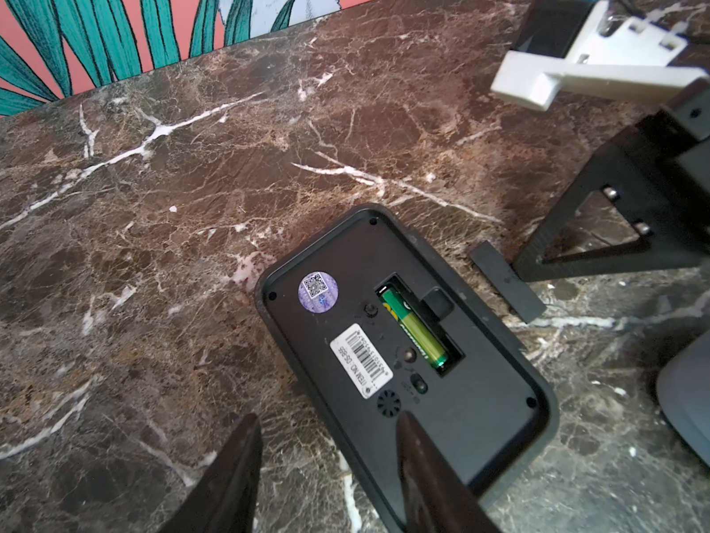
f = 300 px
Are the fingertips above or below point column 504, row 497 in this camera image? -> Above.
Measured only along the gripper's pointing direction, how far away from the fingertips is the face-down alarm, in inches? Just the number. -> 1.6
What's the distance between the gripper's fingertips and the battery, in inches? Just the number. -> 3.6
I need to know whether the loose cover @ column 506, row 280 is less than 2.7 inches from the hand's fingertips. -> No.
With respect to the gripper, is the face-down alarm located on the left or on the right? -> right
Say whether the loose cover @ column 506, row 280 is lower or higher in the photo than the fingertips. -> Higher.
